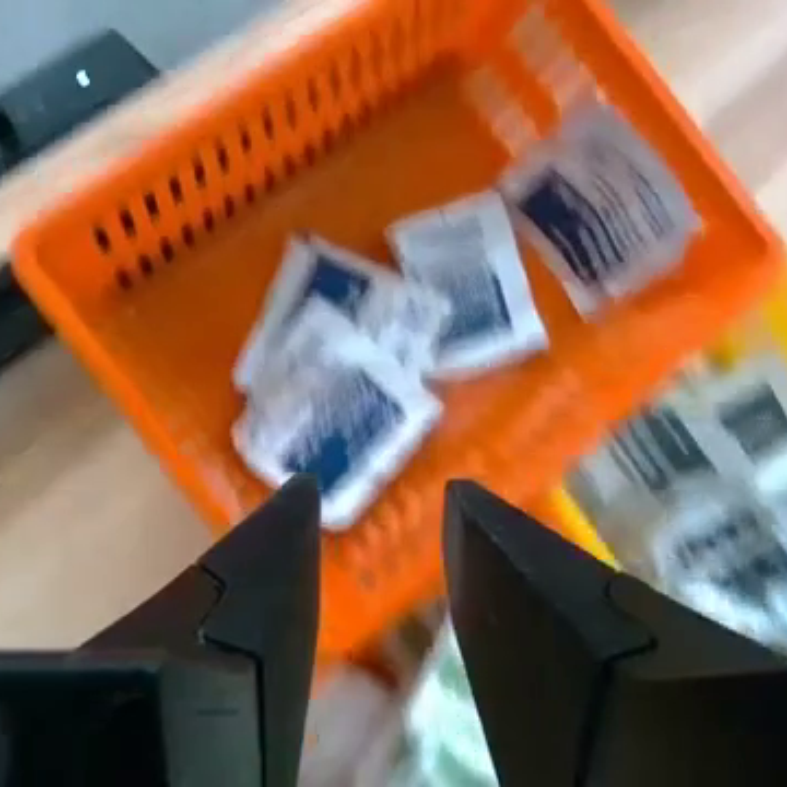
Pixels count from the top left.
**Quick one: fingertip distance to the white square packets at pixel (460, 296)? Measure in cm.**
about 11.8 cm

